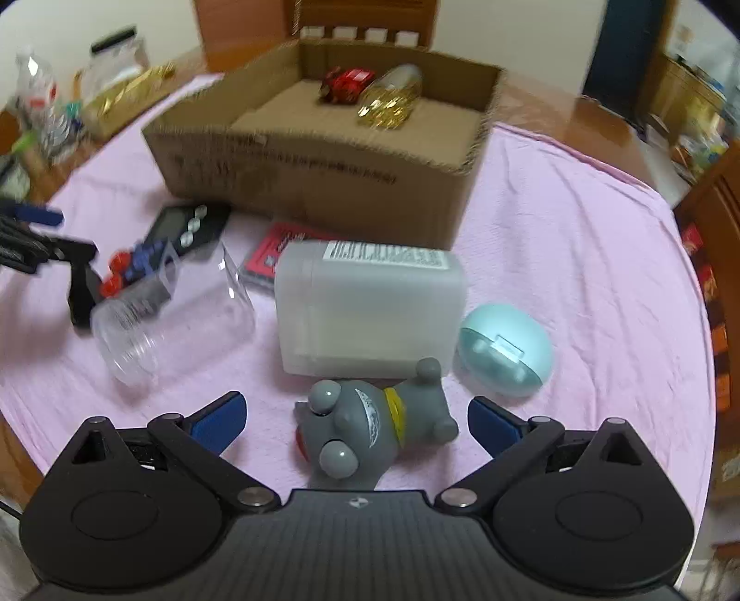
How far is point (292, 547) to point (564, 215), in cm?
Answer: Approximately 30.1 centimetres.
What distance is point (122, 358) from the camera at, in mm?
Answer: It's 150 millimetres away.
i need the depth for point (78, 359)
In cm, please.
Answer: Point (78, 359) sits about 18.9 centimetres away.
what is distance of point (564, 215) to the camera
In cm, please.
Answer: 24.6 centimetres from the camera.
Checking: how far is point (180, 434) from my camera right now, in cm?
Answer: Around 7.7 centimetres.
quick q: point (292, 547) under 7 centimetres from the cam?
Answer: yes
